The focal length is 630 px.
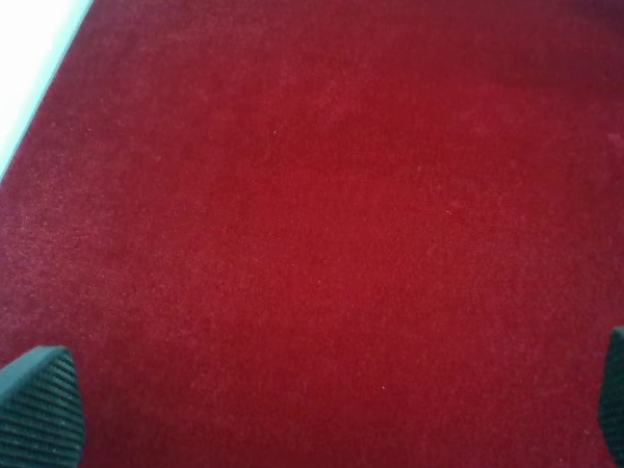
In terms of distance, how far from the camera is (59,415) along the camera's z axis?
112mm

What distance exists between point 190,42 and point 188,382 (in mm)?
288

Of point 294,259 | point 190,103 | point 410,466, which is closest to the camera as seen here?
point 410,466

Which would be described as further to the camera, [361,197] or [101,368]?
[361,197]

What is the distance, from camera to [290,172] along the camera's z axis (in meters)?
0.445

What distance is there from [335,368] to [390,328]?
1.65 inches

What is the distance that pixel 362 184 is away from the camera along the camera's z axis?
438 mm

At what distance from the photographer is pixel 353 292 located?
1.289 ft

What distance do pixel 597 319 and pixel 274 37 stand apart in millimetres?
324

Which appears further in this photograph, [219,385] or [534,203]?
[534,203]

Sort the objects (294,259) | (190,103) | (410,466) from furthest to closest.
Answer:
(190,103) → (294,259) → (410,466)

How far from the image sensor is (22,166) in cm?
45.2

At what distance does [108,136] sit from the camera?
0.465m

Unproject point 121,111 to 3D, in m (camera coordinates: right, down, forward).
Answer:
(-0.142, -0.091, 0.479)

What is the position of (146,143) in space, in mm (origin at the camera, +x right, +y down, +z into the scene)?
(-120, -66, 462)

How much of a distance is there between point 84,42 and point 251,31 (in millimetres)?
135

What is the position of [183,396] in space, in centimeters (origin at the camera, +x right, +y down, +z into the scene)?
(-7.2, 9.2, 36.0)

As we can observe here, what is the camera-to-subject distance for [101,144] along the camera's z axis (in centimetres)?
46.2

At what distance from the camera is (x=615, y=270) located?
39.8cm

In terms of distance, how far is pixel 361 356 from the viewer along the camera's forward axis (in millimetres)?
371

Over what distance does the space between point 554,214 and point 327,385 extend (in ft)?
0.629

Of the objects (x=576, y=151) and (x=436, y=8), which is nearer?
(x=576, y=151)

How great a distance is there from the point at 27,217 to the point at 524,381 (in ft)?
1.084
